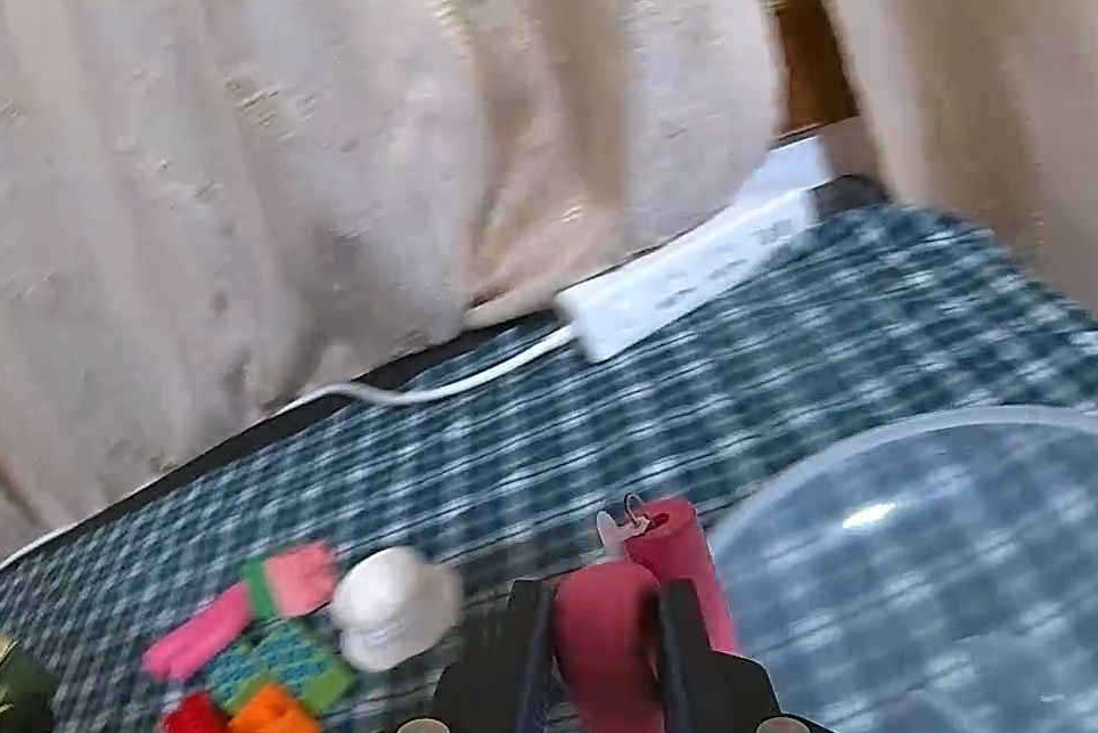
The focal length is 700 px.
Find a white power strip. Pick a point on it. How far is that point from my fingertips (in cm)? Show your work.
Where the fingertips would meet: pixel (617, 611), depth ≈ 12.9 cm
White power strip: pixel (628, 302), depth ≈ 43.4 cm
Forward = object depth - fingertip depth = 43.4 - 12.9 = 30.5 cm
Right of the fingertips ≈ 0.9 cm
Down from the fingertips ≈ -10.8 cm
Straight-line distance = √(forward² + right² + down²) = √(30.5² + 0.9² + (-10.8)²) = 32.4 cm
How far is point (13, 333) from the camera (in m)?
0.443
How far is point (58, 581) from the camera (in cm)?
49.8
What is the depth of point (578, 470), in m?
0.365
